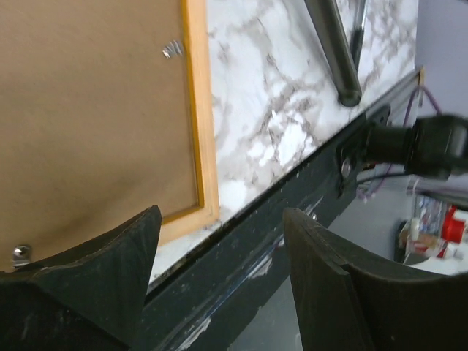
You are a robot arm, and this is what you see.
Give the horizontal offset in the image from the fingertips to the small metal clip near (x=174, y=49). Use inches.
Around 1.3 inches left.
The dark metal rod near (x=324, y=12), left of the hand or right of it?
For the dark metal rod near (x=324, y=12), it's right.
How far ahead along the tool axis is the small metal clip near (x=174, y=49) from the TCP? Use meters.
0.104 meters forward.
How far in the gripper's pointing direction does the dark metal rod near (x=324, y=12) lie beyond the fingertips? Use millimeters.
217 millimeters along the approach axis.
